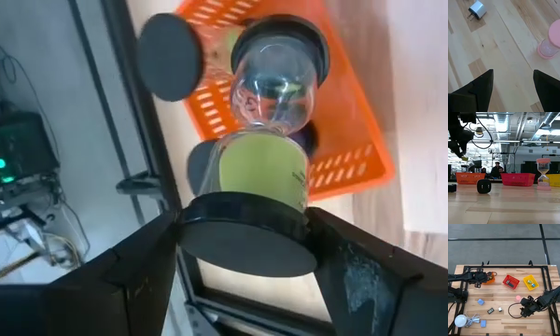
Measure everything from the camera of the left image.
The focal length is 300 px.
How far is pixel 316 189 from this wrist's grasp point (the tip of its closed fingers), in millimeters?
102

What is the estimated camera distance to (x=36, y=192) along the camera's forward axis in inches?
102.64

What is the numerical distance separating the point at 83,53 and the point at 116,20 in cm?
173.0

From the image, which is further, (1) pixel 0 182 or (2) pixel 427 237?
(1) pixel 0 182

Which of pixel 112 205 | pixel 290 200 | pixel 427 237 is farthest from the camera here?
pixel 112 205

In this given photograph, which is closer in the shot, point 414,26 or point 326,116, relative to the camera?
point 414,26

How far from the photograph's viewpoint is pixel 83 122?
202.7 centimetres

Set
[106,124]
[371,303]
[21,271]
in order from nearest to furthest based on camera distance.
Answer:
1. [371,303]
2. [106,124]
3. [21,271]

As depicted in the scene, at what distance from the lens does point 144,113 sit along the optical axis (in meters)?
0.321

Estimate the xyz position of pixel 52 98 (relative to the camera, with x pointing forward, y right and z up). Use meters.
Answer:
(2.151, -1.240, 0.504)

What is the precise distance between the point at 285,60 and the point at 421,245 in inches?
7.12

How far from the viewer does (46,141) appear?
8.005ft

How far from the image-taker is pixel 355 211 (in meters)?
0.235

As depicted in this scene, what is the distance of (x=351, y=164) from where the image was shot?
0.611 feet

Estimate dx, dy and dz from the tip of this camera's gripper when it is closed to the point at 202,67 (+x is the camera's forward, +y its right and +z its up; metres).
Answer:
(0.052, -0.019, 0.074)

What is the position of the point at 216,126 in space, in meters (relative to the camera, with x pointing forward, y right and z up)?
(0.236, -0.006, 0.032)

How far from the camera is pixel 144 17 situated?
29.7 centimetres

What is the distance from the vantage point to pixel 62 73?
78.11 inches

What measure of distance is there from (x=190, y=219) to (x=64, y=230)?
323.4 centimetres

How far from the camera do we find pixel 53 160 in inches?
98.13

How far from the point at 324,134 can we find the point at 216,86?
89mm

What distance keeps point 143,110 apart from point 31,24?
2259 millimetres

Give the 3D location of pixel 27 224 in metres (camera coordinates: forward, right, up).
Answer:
(3.086, -2.056, -0.590)

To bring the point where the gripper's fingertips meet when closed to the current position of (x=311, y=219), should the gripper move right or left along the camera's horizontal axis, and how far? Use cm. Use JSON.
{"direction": "right", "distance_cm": 2.1}

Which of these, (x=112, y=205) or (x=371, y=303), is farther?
(x=112, y=205)

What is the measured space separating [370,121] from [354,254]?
0.114 meters

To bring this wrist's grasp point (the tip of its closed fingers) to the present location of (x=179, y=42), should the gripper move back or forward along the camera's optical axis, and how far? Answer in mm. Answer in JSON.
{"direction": "forward", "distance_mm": 50}
